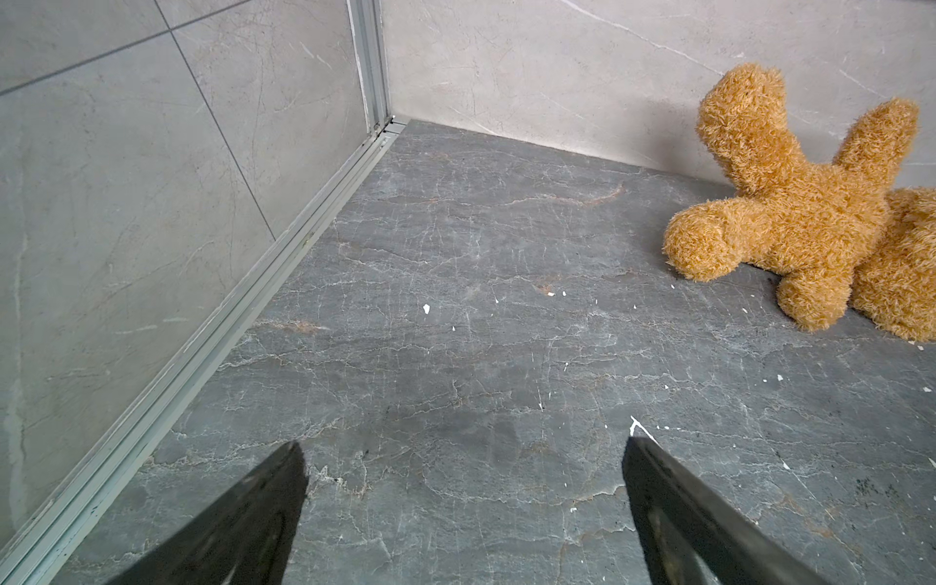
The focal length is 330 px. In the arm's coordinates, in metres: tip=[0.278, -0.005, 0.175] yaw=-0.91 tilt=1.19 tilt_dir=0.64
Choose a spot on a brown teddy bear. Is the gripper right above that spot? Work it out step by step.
Brown teddy bear: pixel (801, 224)
Where the gripper would land: (453, 533)
Offset right in the image ~ 0.338 m
Offset up in the image ~ 0.230 m
Image right, in the arm's axes = (cos(yaw), sin(yaw)) = (cos(-0.91), sin(-0.91)) = (0.614, -0.790)
Image up, in the arm's axes = (-sin(yaw), cos(yaw)) = (0.790, 0.614)
Move = offset right * image right + offset up * image up = 0.338 * (0.614, -0.790) + 0.230 * (0.790, 0.614) = (0.389, -0.126) m
New position = tip + move = (0.278, -0.005) + (0.389, -0.126) = (0.667, -0.131) m
Distance to move = sqrt(0.389**2 + (-0.126)**2) = 0.409 m
Lined up (within 0.02 m)? 0.409 >= 0.02, so no
